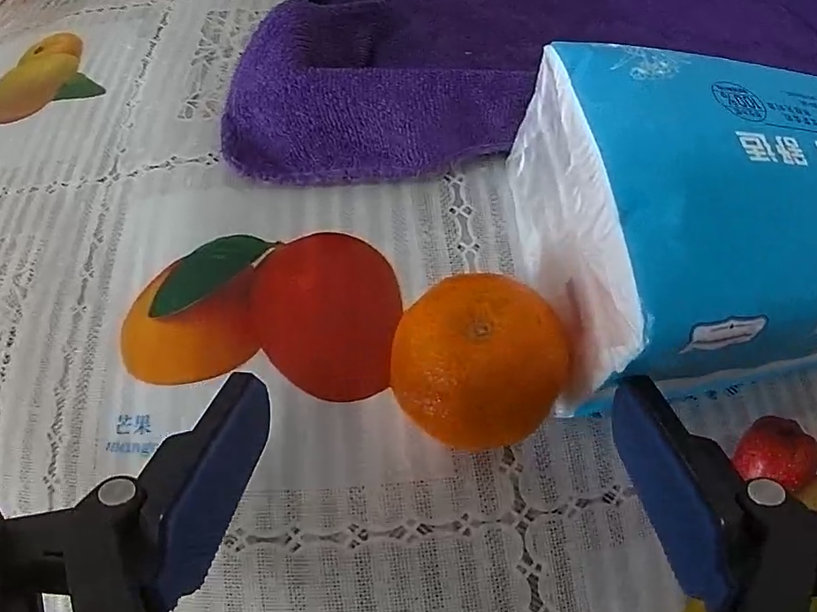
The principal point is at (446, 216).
Roughly where is the blue tissue pack relative to the camera, in m? Use x right, y down, z forward for the axes and give x, y, z. Answer: [0.057, -0.004, 0.100]
